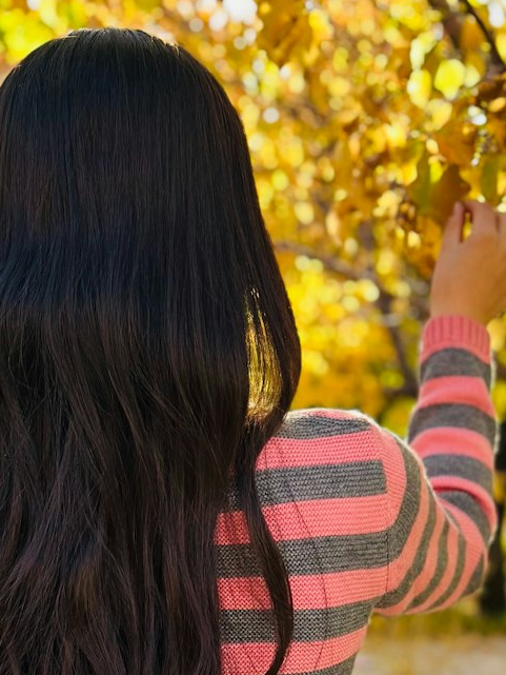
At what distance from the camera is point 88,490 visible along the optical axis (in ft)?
4.15

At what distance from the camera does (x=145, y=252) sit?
128 cm

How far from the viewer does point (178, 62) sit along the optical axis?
1.33m

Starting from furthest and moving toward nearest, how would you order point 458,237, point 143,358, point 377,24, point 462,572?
point 377,24
point 458,237
point 462,572
point 143,358

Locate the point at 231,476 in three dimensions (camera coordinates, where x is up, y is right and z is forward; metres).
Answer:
(-0.14, -0.02, 1.31)

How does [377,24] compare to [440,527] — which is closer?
[440,527]

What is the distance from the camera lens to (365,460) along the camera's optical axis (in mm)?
1348

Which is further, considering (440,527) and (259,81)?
(259,81)

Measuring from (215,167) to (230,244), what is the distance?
0.08 m

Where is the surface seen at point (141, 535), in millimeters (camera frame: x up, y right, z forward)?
(-197, -111, 1275)

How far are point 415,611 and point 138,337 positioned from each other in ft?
1.85

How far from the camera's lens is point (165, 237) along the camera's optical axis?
4.23 ft

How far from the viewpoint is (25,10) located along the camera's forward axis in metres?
4.22

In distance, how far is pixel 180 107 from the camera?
1310 millimetres

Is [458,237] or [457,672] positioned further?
[457,672]

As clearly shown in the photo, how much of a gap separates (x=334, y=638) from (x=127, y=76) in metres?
0.63

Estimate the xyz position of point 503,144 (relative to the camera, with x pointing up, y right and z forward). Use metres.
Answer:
(0.29, 0.38, 1.99)

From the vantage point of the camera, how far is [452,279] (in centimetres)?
178

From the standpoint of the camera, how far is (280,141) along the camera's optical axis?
5.36m

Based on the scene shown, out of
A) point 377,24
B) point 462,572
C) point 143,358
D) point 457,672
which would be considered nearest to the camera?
point 143,358

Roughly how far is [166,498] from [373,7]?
3.83 metres

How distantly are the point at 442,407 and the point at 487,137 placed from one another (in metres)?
0.56

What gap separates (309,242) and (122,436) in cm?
402
